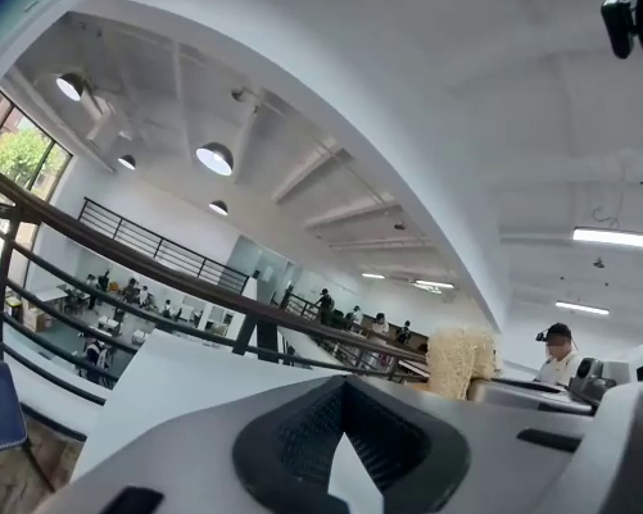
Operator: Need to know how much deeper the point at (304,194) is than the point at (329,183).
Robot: 0.82 m
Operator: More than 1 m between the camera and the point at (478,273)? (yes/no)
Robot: yes
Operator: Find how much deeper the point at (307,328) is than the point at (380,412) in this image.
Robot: 0.96 m
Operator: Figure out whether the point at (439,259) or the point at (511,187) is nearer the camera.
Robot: the point at (511,187)
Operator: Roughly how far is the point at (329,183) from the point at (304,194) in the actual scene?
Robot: 1.04 m
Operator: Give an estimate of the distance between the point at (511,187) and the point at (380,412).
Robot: 3.54 m
